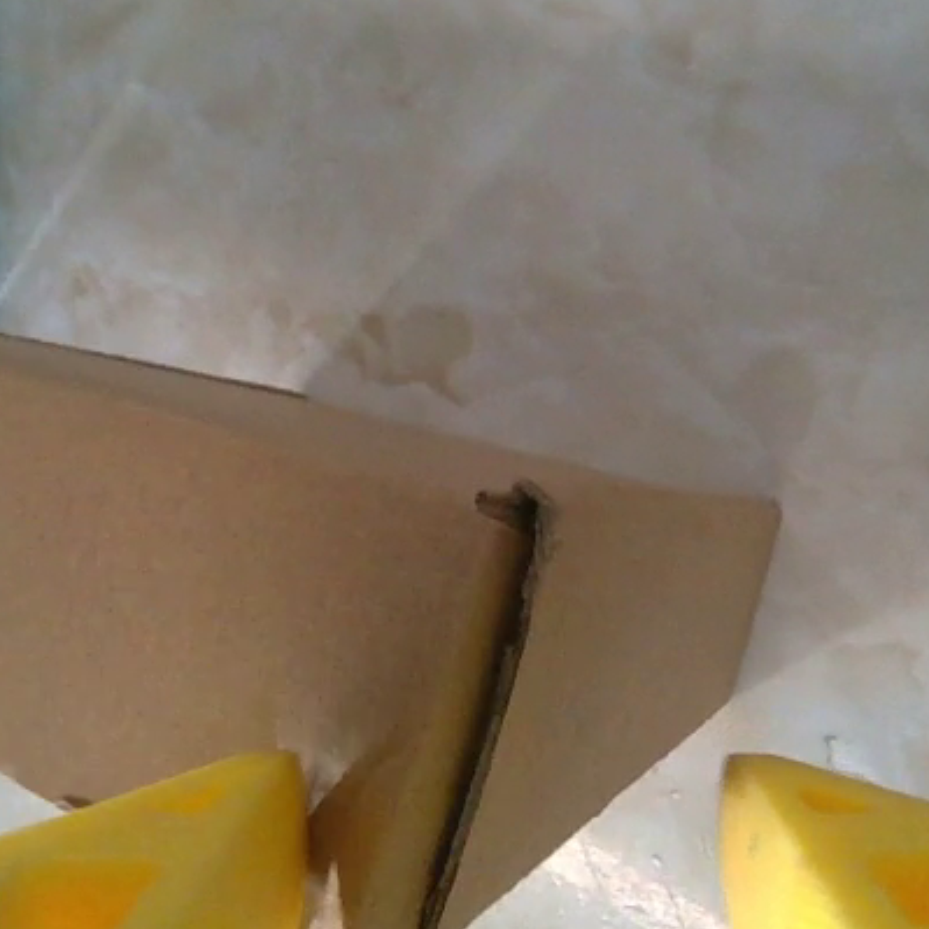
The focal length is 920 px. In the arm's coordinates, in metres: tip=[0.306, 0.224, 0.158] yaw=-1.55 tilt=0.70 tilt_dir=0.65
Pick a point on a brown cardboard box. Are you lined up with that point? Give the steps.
Brown cardboard box: pixel (124, 573)
Going straight down, the gripper lands at: (776, 648)
Gap right in the image ≈ -0.051 m
Gap up in the image ≈ 0.023 m
Image right, in the arm's axes = (cos(yaw), sin(yaw)) = (cos(-1.55), sin(-1.55)) = (0.021, -1.000)
Image up, in the arm's axes = (-sin(yaw), cos(yaw)) = (1.000, 0.021)
Move = gap right × image right + gap up × image up = -0.051 × (0.021, -1.000) + 0.023 × (1.000, 0.021) = (0.022, 0.051) m
New position = tip + move = (0.306, 0.224) + (0.022, 0.051) = (0.328, 0.275) m
Length of the move = √(0.022² + 0.051²) = 0.056 m
Lined up (within 0.02 m)? 0.056 ≥ 0.02, so no
